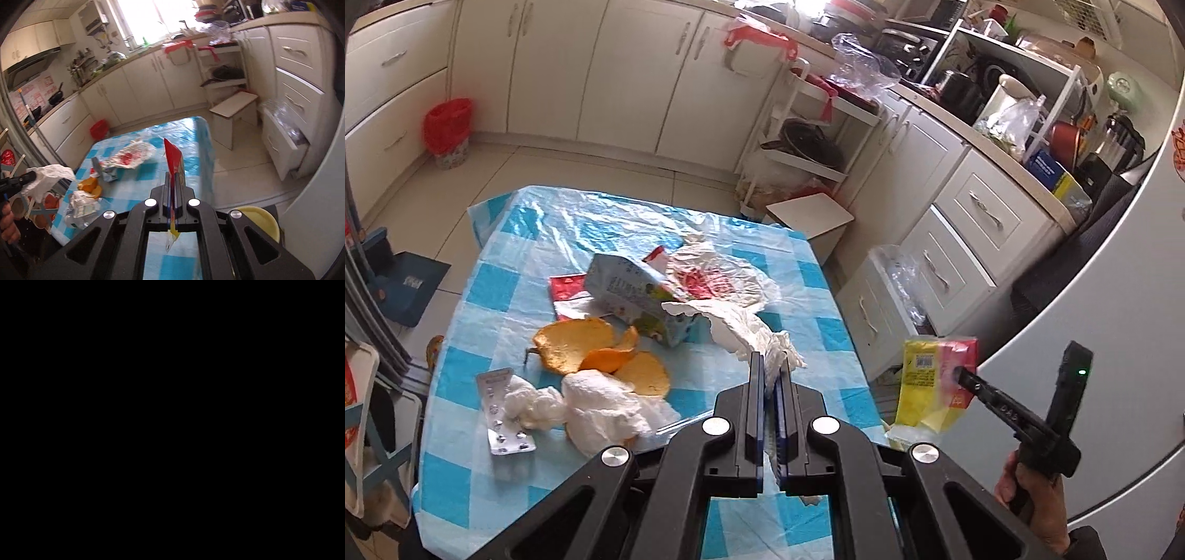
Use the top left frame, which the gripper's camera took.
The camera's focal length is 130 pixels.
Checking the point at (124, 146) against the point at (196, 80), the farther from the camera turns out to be the point at (196, 80).
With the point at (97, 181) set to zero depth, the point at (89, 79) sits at 122.0 centimeters.
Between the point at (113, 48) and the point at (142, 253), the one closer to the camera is the point at (142, 253).
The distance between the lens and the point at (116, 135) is 160.5 centimeters.
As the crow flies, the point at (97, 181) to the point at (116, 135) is 137.3 centimeters.
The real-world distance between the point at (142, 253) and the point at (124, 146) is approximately 47.2 centimeters.
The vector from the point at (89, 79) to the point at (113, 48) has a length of 58.5 centimeters.
